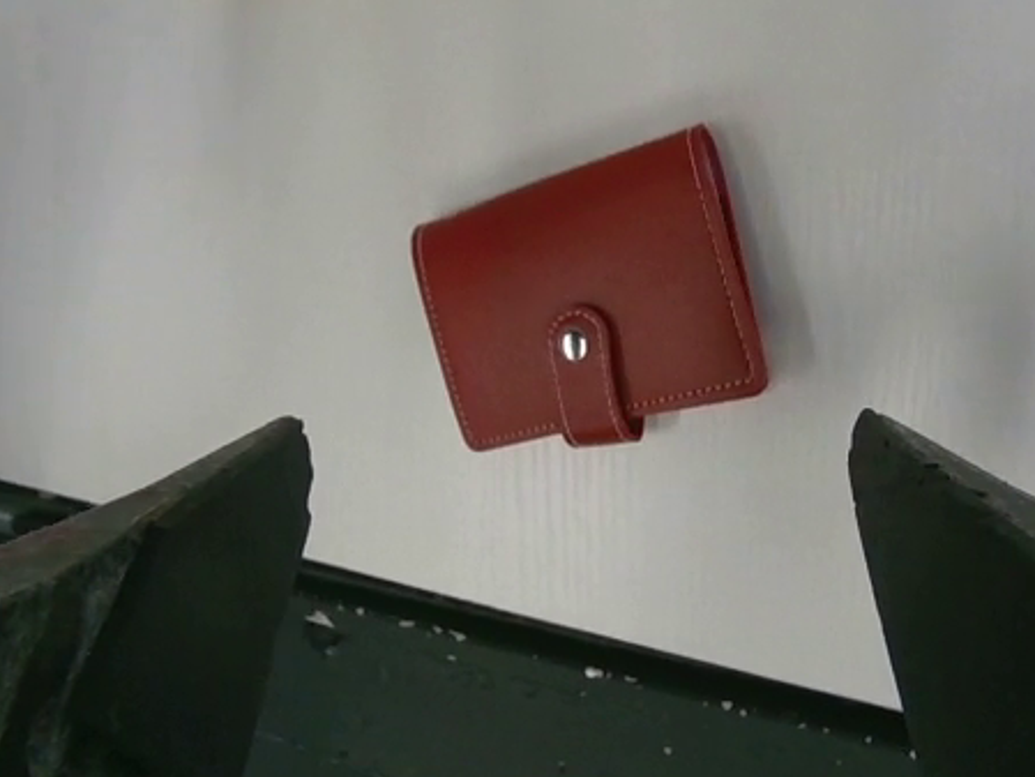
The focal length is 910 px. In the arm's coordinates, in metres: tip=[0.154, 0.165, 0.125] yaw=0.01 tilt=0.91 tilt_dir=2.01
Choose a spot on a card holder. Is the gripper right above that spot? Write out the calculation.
Card holder: at (591, 319)
Where the gripper would land: (789, 359)
Offset right in the picture ≈ -0.053 m
Offset up in the picture ≈ 0.011 m
Picture right, in the arm's axes = (cos(yaw), sin(yaw)) = (cos(0.01), sin(0.01)) = (1.000, 0.010)
Picture up, in the arm's axes = (-sin(yaw), cos(yaw)) = (-0.010, 1.000)
Move = offset right × picture right + offset up × picture up = -0.053 × (1.000, 0.010) + 0.011 × (-0.010, 1.000) = (-0.053, 0.010) m
Target = tip + move = (0.154, 0.165) + (-0.053, 0.010) = (0.101, 0.175) m
Distance to move = √((-0.053)² + 0.010²) = 0.054 m
Lined up (within 0.02 m)? 0.054 ≥ 0.02, so no
